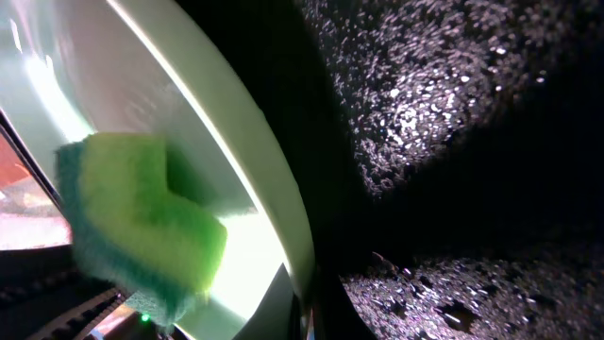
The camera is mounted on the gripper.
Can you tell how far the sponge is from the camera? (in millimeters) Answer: 95
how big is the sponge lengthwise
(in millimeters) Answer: 61
